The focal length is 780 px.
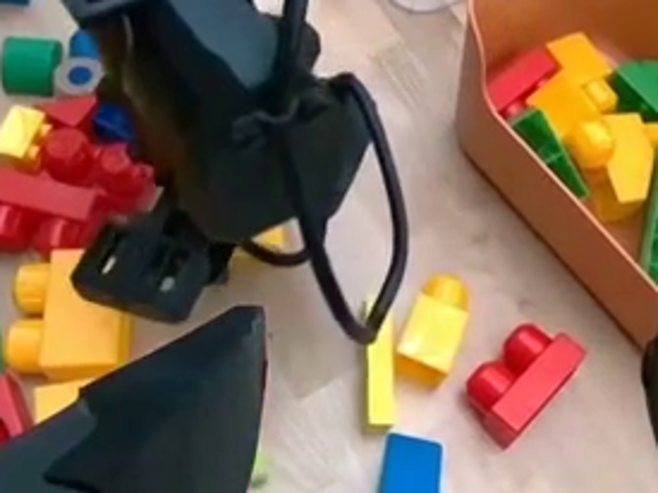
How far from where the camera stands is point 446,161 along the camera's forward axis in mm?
502

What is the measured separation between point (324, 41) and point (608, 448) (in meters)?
0.320

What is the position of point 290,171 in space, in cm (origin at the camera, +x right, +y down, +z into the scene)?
(-1.3, -2.6, 26.7)

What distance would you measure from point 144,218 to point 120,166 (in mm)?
79

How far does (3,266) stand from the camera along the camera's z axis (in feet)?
1.459

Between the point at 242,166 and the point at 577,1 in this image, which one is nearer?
the point at 242,166

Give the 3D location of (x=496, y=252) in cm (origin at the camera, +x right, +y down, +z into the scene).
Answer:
(10.5, 0.3, 47.8)

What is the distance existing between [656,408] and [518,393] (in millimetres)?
321

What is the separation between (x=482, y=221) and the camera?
48.6cm

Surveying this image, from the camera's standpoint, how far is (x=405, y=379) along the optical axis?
1.441 ft

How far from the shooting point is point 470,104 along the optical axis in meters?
0.456

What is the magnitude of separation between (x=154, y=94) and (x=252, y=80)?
45 mm

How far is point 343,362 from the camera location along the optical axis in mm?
440

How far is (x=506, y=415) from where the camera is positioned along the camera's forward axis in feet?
1.330

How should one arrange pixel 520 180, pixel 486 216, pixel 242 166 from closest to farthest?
1. pixel 242 166
2. pixel 520 180
3. pixel 486 216

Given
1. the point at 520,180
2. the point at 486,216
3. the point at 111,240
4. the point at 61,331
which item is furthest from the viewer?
the point at 486,216

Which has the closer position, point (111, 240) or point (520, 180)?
point (111, 240)

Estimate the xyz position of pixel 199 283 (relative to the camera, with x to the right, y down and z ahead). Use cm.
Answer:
(-5.7, 1.6, 35.5)

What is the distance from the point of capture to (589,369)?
45.0cm

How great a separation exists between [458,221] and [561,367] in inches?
4.52

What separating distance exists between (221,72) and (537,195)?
253 millimetres

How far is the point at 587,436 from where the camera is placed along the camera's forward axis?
17.08 inches
